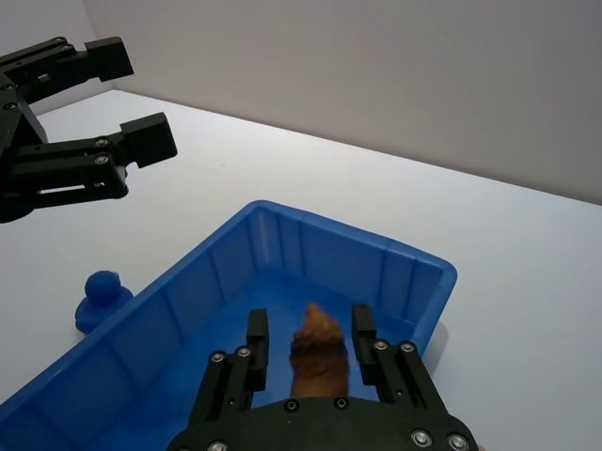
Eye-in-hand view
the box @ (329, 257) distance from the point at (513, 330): 15.9 cm
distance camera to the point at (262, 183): 48.4 cm
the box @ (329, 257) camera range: 31.1 cm
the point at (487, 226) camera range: 39.7 cm
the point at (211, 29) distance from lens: 58.3 cm
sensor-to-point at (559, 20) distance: 35.6 cm
